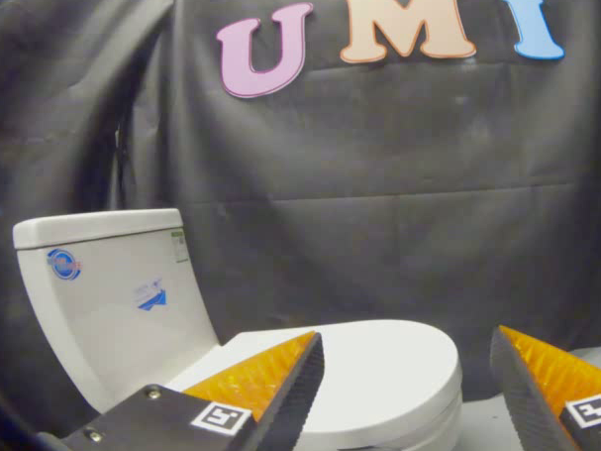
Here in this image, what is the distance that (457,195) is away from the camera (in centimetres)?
71.5

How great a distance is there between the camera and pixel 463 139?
70.0 cm

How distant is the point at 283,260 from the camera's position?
2.916 ft

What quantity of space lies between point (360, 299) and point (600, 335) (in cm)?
82.1

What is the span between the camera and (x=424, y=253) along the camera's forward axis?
2.480 feet

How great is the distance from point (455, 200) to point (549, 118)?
1.197ft

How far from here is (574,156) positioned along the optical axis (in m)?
0.587

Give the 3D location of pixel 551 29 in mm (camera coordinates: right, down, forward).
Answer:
(661, -675, 558)

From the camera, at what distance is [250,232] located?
91.1cm

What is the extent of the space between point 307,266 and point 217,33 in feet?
2.982

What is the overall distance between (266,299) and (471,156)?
717mm

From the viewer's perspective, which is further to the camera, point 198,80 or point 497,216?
point 198,80

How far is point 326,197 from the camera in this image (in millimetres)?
828

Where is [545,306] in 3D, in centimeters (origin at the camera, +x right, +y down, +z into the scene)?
(63.6, 27.0, 66.8)

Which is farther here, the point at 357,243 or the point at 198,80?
the point at 198,80

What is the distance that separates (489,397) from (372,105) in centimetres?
101.3

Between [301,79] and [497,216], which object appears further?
[301,79]

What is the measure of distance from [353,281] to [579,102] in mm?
834

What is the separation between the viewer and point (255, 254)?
0.915m

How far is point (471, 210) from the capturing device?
70.5cm

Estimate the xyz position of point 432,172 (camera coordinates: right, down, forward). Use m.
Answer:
(0.317, -0.149, 0.735)
